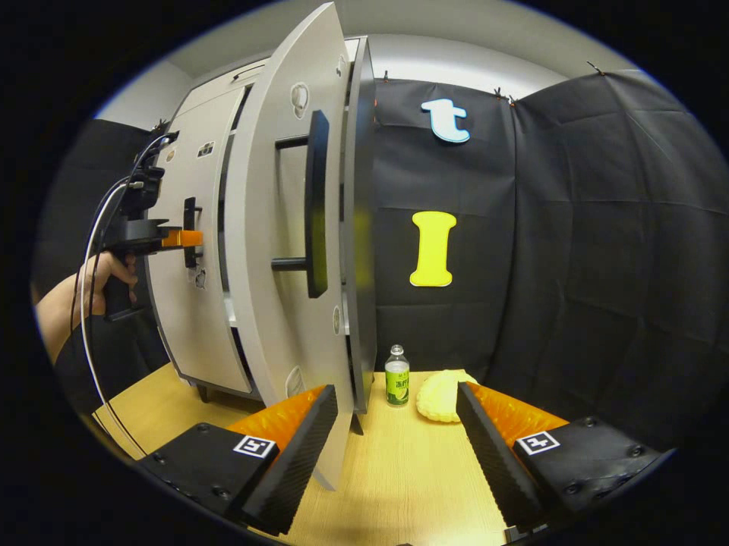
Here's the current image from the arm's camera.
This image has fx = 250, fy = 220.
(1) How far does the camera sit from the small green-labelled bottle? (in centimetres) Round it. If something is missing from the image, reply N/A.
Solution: ~52 centimeters.
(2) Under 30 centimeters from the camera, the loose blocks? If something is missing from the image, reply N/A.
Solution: N/A
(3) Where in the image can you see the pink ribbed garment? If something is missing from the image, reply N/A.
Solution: N/A
